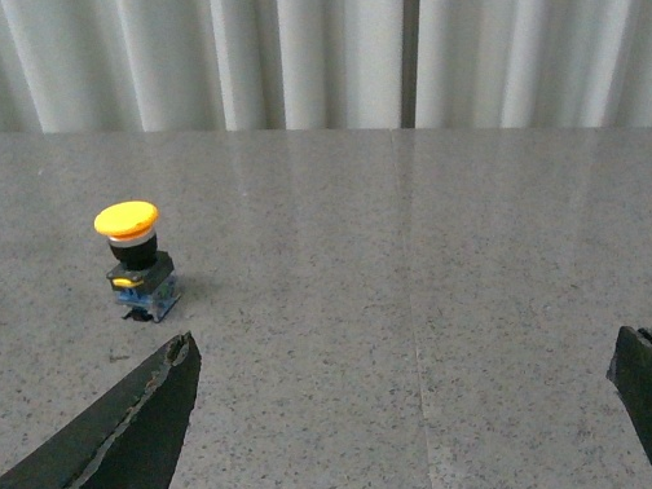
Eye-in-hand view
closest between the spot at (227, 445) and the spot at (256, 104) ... The spot at (227, 445).
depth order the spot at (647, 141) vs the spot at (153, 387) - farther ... The spot at (647, 141).
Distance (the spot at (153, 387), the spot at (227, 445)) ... 8.3 inches.
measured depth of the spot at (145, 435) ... 3.2 inches.
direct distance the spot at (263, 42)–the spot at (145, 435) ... 26.4 inches.
